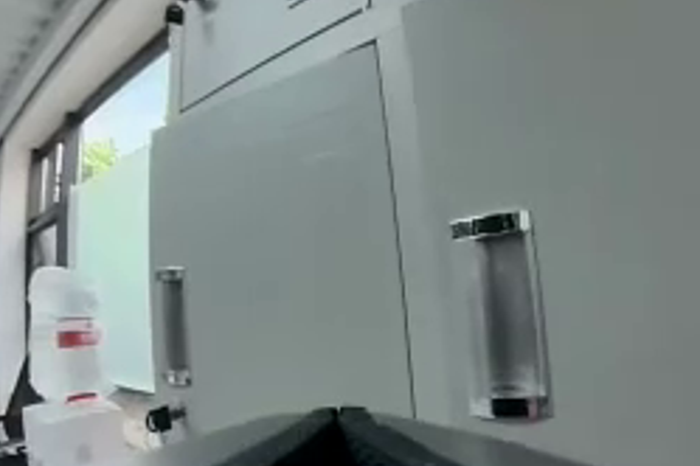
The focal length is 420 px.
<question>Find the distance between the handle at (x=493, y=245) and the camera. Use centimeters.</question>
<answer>Close to 22.8 cm.</answer>
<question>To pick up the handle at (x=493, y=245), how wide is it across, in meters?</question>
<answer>I'd estimate 0.038 m.</answer>
